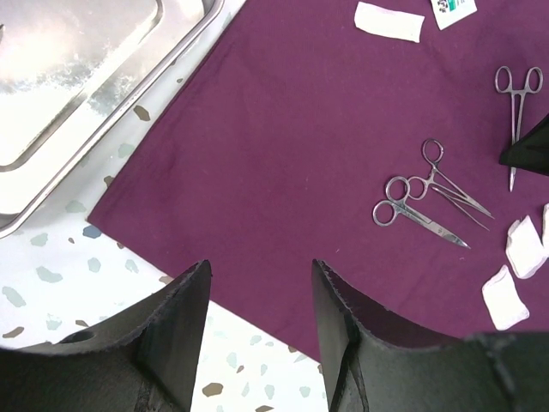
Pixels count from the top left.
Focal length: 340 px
Question: Which of these two is further from the camera: point (x=467, y=75), point (x=349, y=35)?
Answer: Point (x=467, y=75) is deeper.

Question: Which of these two is further from the camera: point (x=40, y=158), point (x=420, y=258)?
Answer: Point (x=420, y=258) is deeper.

Question: Which of these two is further from the camera: point (x=121, y=147), point (x=379, y=104)?
Answer: Point (x=379, y=104) is deeper.

Question: Using depth, how far is point (x=298, y=15) from point (x=420, y=258)?
Answer: It comes to 269 millimeters.

Question: Tell me if point (x=298, y=15) is nearer to the camera than 560 millimeters.
Answer: Yes.

